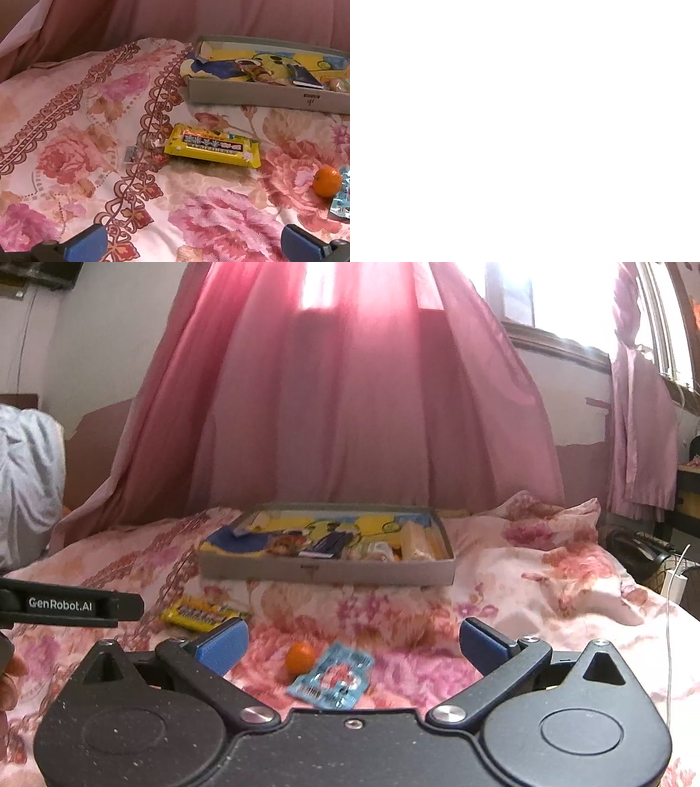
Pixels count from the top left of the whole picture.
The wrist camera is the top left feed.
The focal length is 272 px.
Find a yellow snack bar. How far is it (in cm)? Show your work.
Pixel: (213, 145)
Edge pixels: (168, 138), (260, 153)
Size in the image = √((260 − 168)² + (153 − 138)²) = 93 px
Real size ≈ 11.1 cm
Depth = focal length × real size ÷ size in the image = 272 × 11.1 ÷ 93 = 32.5 cm
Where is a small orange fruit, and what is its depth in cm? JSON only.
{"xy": [327, 181], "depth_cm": 28.6}
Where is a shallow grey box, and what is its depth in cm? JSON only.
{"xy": [295, 99], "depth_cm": 34.6}
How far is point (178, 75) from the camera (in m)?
0.408
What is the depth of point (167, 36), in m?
0.651
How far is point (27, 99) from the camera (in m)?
0.394
